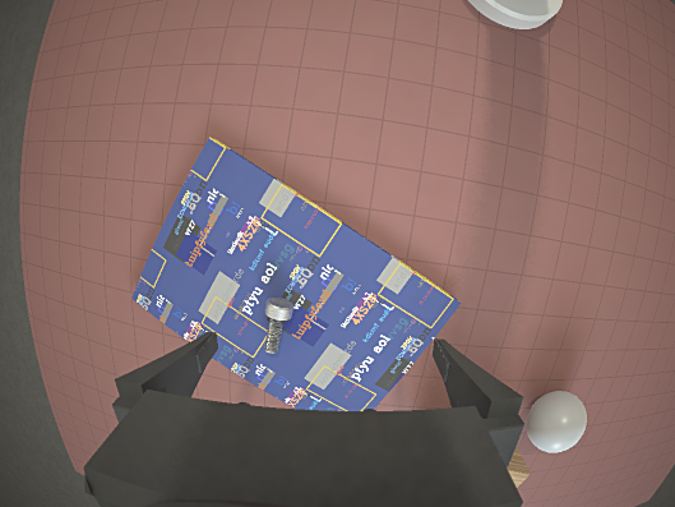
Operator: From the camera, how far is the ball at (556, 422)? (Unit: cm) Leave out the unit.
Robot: 21.4
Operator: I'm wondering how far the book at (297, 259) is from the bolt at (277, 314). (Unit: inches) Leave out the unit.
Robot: 1.6
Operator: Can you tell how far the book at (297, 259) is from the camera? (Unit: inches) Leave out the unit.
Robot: 9.1
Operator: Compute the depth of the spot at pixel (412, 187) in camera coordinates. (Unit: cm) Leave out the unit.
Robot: 22.8
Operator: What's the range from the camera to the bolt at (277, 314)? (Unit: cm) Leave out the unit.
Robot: 22.1
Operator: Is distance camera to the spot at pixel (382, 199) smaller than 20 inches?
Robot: Yes.
